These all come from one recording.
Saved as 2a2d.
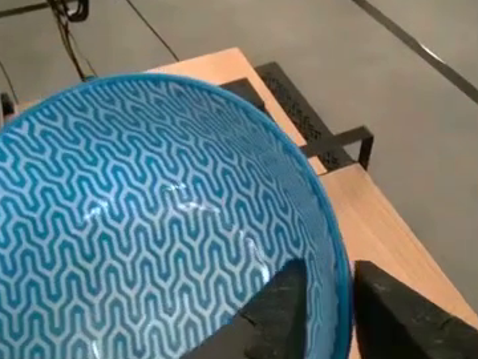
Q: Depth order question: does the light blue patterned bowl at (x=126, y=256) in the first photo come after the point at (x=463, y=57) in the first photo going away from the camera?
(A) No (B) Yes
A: A
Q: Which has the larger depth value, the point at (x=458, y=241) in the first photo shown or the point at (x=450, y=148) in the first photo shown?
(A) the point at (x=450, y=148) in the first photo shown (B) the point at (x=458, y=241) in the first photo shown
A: A
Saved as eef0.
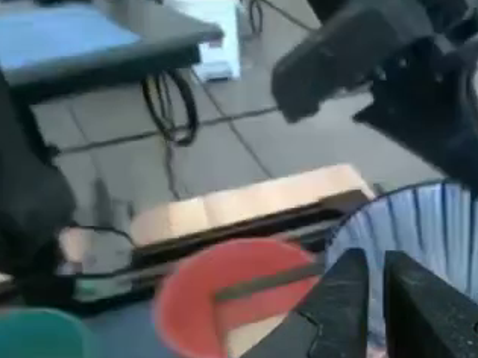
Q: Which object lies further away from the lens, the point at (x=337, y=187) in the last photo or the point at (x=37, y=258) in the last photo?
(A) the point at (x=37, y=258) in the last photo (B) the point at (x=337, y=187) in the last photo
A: B
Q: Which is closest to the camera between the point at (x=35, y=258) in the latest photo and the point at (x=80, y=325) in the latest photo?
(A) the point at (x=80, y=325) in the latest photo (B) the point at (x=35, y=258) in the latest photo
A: A
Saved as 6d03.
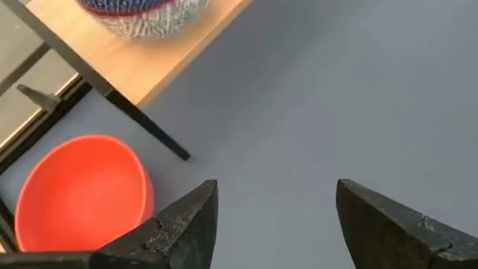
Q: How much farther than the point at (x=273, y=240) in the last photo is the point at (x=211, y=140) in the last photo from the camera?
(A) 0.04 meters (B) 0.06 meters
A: B
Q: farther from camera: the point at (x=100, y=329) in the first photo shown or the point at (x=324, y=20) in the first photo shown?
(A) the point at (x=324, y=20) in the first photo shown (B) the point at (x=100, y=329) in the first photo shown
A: A
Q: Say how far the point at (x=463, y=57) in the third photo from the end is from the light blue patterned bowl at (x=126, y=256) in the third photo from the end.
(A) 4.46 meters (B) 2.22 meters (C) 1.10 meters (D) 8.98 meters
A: B
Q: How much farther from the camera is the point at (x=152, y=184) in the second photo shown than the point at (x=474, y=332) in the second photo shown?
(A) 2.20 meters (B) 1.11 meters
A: A
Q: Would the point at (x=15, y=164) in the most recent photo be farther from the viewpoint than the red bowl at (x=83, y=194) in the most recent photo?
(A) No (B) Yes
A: B
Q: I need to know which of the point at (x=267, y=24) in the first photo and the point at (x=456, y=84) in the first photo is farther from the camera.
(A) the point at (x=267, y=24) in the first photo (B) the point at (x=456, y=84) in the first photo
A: A
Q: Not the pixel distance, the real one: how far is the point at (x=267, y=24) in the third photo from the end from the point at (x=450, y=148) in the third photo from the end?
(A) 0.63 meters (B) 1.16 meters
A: B
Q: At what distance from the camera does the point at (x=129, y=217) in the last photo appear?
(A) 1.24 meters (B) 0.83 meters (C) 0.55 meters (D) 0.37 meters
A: D
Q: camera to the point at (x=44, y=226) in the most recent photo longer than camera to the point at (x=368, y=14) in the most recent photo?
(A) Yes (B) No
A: B
